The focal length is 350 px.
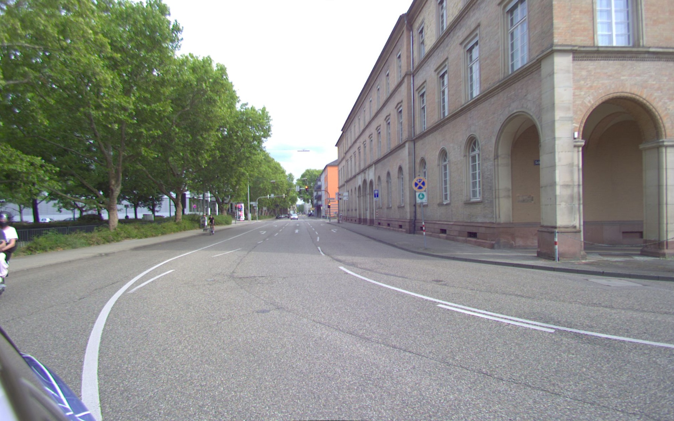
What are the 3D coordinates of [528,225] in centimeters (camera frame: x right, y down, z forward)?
(742, 60, 1320)

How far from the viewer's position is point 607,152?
43.8 feet

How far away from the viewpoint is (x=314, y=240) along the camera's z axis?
66.6 feet

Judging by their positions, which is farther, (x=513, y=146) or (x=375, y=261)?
(x=513, y=146)

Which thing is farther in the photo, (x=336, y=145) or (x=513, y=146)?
(x=336, y=145)

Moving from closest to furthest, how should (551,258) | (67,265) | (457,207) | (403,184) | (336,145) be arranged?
(551,258) → (67,265) → (457,207) → (403,184) → (336,145)

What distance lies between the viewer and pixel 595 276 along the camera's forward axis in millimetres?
8215

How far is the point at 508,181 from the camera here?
517 inches

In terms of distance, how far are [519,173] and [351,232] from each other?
17217 mm

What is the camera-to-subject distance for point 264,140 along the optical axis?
36893mm

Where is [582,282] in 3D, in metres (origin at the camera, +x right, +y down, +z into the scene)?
(5.40, 1.53, 7.53)

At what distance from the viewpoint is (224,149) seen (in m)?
35.7

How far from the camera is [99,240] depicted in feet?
62.3

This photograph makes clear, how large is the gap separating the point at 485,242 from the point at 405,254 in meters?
3.22

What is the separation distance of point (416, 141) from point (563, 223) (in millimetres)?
12736

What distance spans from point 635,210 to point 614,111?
4.05 metres

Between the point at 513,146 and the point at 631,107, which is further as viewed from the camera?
the point at 513,146

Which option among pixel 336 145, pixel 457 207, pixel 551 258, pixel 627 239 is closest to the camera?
pixel 551 258

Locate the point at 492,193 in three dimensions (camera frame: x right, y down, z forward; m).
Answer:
(6.19, -0.58, 13.50)

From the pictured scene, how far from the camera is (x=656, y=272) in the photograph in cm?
813

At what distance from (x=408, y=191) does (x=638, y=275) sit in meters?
14.8

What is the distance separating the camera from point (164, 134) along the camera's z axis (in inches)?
861

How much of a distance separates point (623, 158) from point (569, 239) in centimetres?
625
